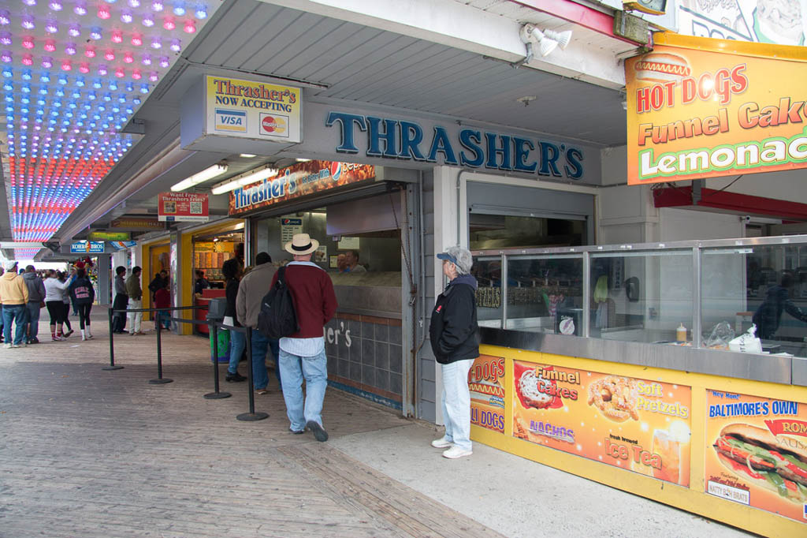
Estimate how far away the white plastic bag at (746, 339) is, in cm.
337.7
